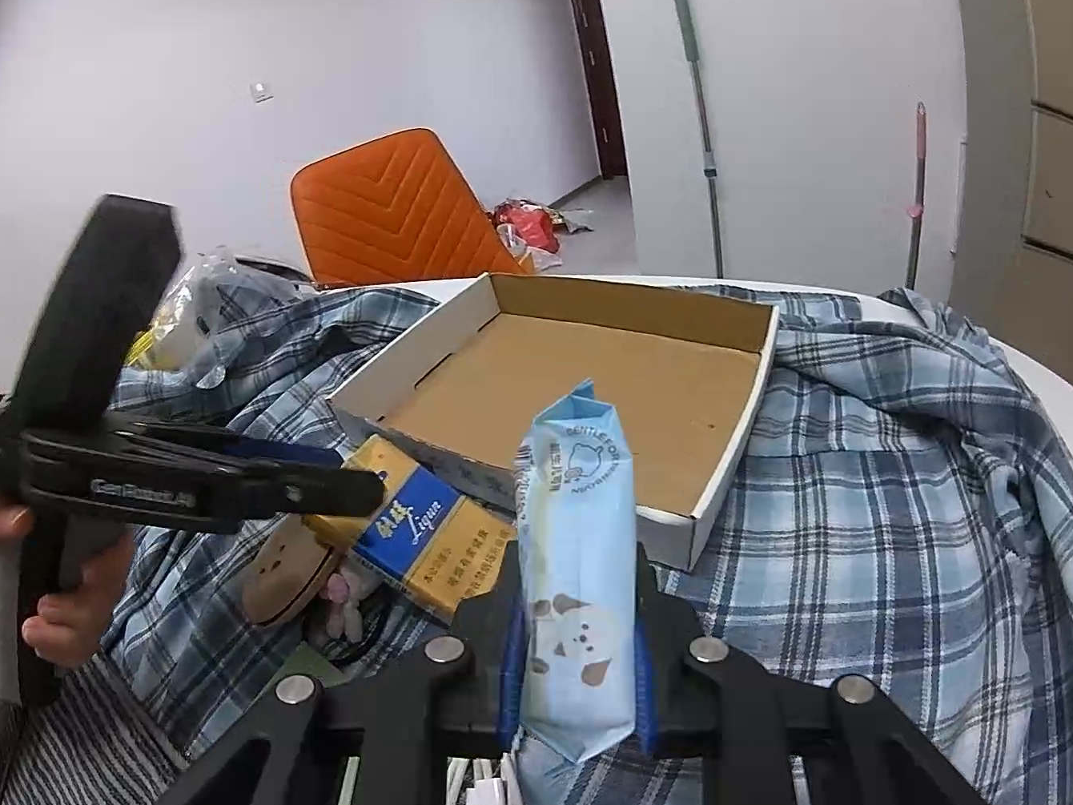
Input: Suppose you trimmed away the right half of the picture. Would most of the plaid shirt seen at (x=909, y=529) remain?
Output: no
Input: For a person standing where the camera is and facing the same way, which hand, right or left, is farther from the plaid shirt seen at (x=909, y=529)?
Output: left
